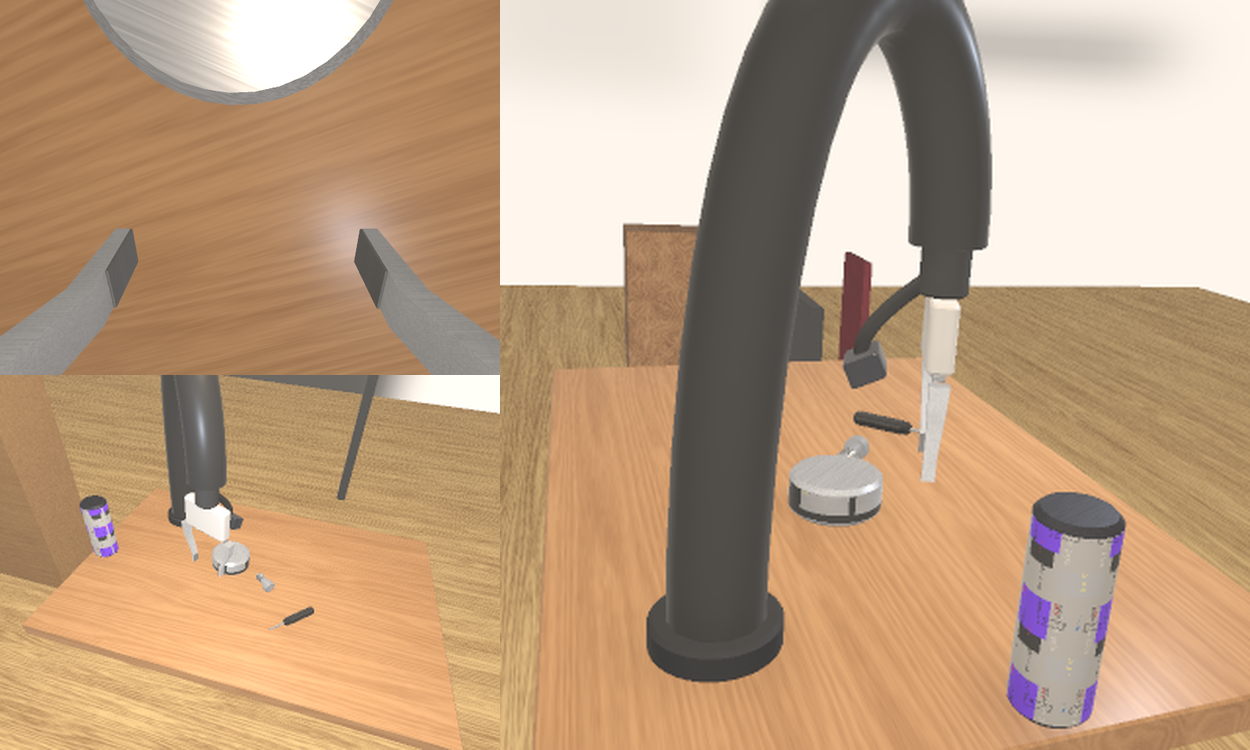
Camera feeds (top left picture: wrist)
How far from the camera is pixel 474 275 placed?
0.509 ft

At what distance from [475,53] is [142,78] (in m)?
0.119

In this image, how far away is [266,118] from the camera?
124mm

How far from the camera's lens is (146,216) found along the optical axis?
0.143m

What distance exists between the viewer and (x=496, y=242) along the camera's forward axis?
5.79 inches

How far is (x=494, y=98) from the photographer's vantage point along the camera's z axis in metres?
0.120

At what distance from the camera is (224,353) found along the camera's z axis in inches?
7.11

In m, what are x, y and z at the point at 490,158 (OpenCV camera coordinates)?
(0.096, -0.011, 0.130)

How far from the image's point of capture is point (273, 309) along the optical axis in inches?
6.53

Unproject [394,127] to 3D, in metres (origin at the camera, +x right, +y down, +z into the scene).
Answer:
(0.056, -0.023, 0.125)

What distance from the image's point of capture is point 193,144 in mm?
128

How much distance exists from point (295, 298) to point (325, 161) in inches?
2.90

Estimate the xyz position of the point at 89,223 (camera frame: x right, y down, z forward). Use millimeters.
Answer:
(-74, 17, 145)

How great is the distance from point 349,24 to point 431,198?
0.299 ft

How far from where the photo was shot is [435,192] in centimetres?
13.7

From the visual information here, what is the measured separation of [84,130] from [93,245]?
2.20 inches
